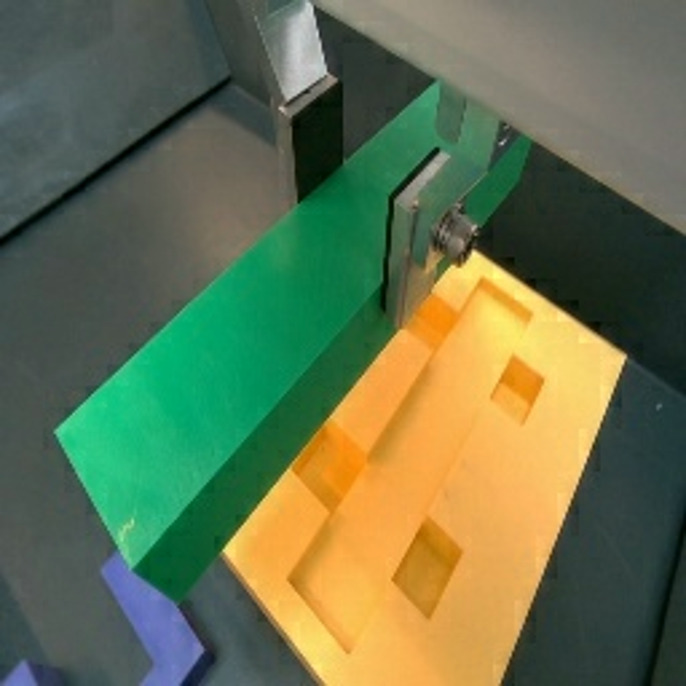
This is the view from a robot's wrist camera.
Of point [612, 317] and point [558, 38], point [558, 38] is higher.
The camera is 27.5cm above the table.
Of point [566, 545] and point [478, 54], point [566, 545] is lower.
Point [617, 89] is 24.8cm above the table.
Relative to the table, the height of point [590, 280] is 3.5cm.
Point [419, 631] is 5.4cm above the table.
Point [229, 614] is 0.0cm above the table.
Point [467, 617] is 5.5cm above the table.
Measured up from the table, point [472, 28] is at 24.7cm.
